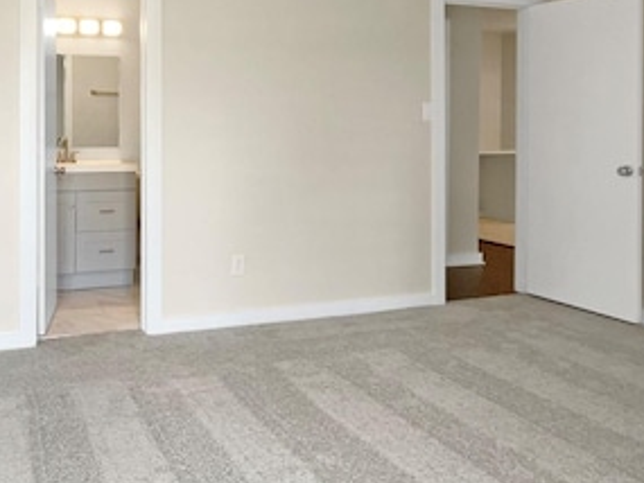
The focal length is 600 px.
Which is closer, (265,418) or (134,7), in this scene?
(265,418)

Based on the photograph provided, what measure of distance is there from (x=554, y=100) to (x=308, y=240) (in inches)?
77.4

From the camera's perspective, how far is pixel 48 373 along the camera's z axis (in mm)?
2726

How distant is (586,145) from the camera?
4322 mm

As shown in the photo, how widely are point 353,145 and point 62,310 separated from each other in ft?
7.13

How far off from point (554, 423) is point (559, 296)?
2.01m

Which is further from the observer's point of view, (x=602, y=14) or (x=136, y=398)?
(x=602, y=14)

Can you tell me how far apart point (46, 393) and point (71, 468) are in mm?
638

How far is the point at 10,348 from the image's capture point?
2.97 meters

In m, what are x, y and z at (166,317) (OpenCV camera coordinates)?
(-0.92, 0.43, 3.44)

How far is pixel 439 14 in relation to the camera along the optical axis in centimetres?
412

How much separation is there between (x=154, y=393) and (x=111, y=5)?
3503mm

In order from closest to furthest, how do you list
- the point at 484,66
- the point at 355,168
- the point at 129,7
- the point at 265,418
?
the point at 265,418, the point at 355,168, the point at 129,7, the point at 484,66

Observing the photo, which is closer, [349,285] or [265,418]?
[265,418]

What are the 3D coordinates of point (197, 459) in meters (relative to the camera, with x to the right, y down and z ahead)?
(-0.45, 0.75, 2.15)

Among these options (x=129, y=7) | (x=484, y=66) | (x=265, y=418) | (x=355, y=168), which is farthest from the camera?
(x=484, y=66)

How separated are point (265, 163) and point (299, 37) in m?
0.81

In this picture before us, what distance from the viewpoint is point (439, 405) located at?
2.81 meters

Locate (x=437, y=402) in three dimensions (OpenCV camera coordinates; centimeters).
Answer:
(43, 66, 283)

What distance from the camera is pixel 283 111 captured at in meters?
3.67

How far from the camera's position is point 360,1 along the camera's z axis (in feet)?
12.6

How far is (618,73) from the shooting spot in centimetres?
409

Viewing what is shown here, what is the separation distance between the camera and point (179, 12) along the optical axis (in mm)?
3225
